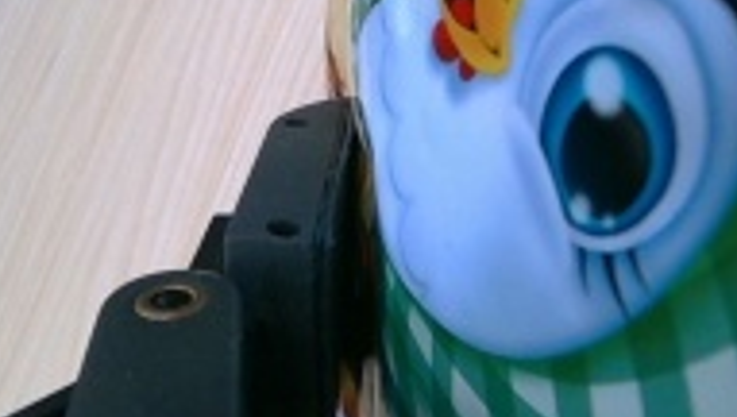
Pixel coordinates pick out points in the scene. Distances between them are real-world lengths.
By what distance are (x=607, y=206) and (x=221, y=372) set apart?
34 millimetres

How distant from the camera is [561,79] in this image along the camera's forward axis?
63mm

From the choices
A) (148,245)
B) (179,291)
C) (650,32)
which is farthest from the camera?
(148,245)

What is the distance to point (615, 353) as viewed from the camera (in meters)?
0.06

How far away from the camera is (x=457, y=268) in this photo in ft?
0.25

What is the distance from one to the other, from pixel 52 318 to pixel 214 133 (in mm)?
101

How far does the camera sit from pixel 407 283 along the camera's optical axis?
8.3 cm

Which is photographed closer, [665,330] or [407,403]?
[665,330]

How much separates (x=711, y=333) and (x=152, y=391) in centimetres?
4.3

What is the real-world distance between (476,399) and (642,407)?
18mm

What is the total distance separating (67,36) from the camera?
390 mm

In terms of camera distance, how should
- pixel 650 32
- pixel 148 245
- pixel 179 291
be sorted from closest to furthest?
1. pixel 650 32
2. pixel 179 291
3. pixel 148 245

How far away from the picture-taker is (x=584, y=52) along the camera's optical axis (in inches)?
2.39

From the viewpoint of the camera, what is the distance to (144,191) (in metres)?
0.30

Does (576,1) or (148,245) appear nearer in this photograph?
(576,1)

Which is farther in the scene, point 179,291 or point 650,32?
point 179,291

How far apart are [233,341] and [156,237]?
223 mm

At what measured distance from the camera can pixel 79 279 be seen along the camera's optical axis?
1.038 feet

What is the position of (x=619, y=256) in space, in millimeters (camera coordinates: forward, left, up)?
(60, -18, -4)

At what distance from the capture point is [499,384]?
72 millimetres

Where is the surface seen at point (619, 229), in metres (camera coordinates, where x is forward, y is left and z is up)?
(0.060, -0.018, -0.002)

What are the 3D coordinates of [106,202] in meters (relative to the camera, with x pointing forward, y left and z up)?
(0.320, 0.097, 0.002)
